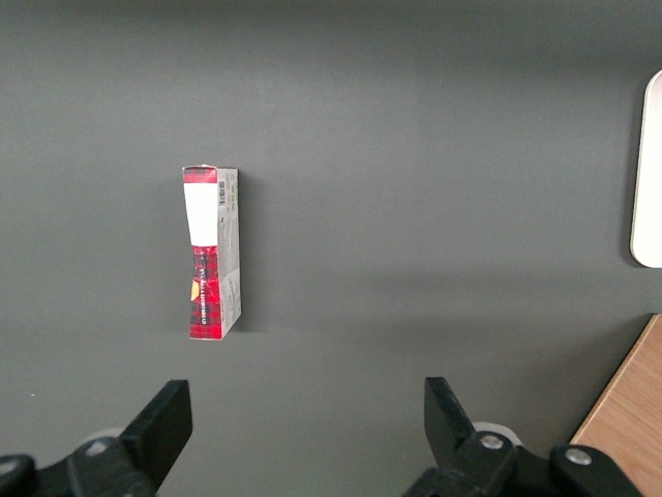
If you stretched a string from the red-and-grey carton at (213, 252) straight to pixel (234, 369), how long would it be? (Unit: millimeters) 216 millimeters
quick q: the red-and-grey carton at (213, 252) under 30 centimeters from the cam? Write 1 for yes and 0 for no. 0
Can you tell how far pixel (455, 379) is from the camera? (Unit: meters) 0.606 meters
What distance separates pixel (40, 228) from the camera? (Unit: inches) 21.3 inches
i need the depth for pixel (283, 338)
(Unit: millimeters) 573 millimeters
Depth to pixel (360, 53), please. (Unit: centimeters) 50.2 centimeters
